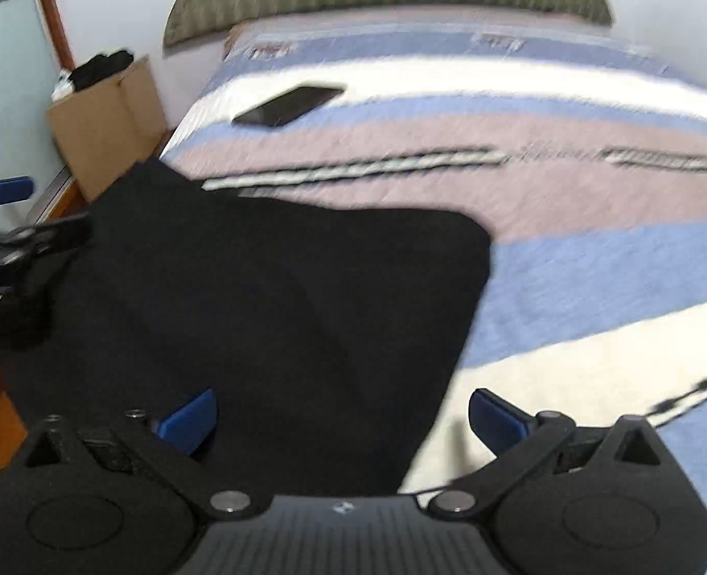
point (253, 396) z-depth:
17.6 cm
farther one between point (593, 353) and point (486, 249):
point (486, 249)
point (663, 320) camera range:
20.2 cm
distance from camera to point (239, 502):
5.5 cm
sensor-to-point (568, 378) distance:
18.7 cm
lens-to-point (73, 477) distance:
5.0 cm
